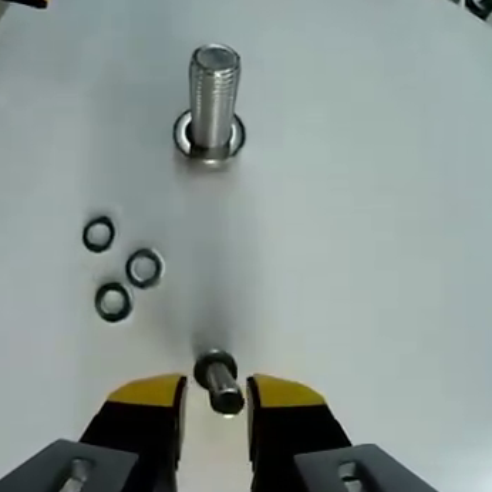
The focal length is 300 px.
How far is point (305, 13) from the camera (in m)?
0.202
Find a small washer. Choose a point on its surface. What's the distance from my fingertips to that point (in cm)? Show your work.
Where the fingertips would meet: pixel (213, 382), depth ≈ 12.5 cm
Small washer: pixel (140, 277), depth ≈ 14.1 cm
Forward = object depth − fingertip depth = 14.1 − 12.5 = 1.6 cm
Right of the fingertips ≈ -3.5 cm
Down from the fingertips ≈ -4.6 cm
Total distance = √(forward² + right² + down²) = √(1.6² + (-3.5)² + (-4.6)²) = 6.0 cm
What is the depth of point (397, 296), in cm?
14.0
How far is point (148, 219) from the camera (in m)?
0.149
